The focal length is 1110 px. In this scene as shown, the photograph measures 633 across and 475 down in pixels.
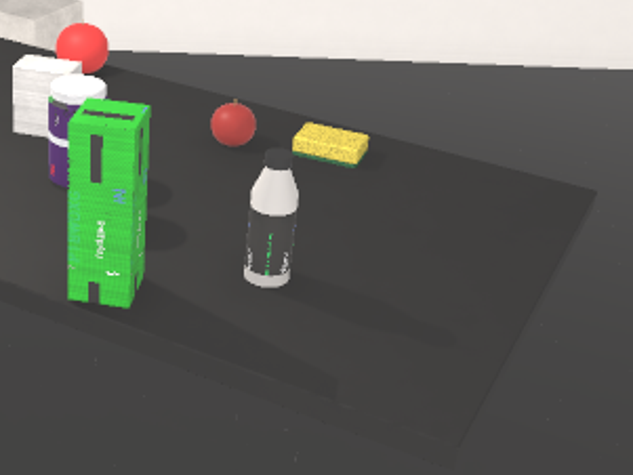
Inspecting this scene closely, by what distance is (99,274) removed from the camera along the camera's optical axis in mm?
1157

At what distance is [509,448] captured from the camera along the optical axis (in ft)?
7.74

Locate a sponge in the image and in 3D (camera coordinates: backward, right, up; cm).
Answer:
[331, 146], at (-153.7, 1.8, 12.5)

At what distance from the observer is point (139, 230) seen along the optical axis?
117.3 cm

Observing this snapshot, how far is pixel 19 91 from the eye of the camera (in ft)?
4.92

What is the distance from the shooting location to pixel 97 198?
3.656 feet

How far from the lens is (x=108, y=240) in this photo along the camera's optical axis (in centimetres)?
113.7

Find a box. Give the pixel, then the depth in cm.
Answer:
[106,200], 111.5 cm

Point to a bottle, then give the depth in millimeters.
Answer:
(272,221), 1205 millimeters

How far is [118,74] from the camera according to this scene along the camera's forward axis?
1763 mm

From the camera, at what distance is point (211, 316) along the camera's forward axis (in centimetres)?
118.1
